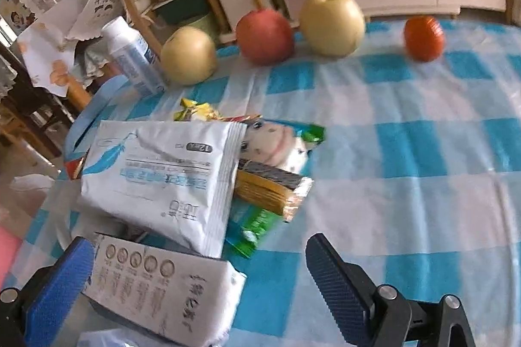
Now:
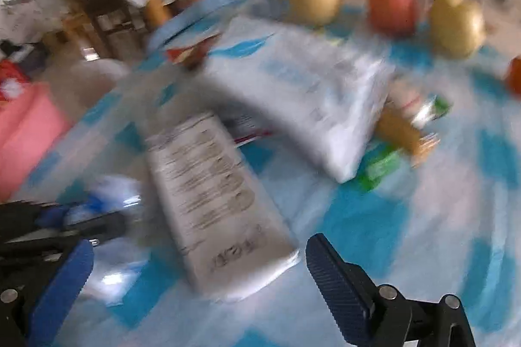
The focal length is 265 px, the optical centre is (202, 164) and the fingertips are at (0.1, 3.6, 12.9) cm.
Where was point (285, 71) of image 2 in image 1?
[140, 173]
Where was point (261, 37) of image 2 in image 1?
[120, 141]
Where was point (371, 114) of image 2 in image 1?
[228, 184]
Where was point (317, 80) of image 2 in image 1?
[169, 172]
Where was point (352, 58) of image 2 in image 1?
[201, 132]
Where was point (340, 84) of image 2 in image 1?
[191, 166]
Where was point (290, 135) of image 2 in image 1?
[156, 234]
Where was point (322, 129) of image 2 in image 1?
[179, 221]
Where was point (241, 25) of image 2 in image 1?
[103, 133]
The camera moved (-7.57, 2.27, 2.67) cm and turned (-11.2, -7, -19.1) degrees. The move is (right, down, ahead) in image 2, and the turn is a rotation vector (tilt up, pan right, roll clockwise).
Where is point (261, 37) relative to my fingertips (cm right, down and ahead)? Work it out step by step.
Same point in image 1: (120, 141)
Lens distortion: too large to triangulate
Estimated depth ≈ 19.2 cm
Right of the camera ≈ 4.8 cm
Down from the camera ≈ -10.2 cm
From the fingertips = (right, down, depth) - fingertips = (4.8, -10.2, 19.2) - (0.1, 3.6, 12.9) = (4.7, -13.8, 6.3) cm
If I closed now, would that point be between the fingertips? no
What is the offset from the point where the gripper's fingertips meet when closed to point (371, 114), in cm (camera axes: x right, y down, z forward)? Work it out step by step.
Same point in image 1: (228, 184)
Lens distortion: too large to triangulate
Estimated depth ≈ 15.5 cm
Right of the camera ≈ 11.8 cm
Down from the camera ≈ -3.5 cm
From the fingertips = (right, down, depth) - fingertips = (11.8, -3.5, 15.5) - (0.1, 3.6, 12.9) = (11.7, -7.1, 2.6) cm
If I closed now, would that point be between the fingertips? no
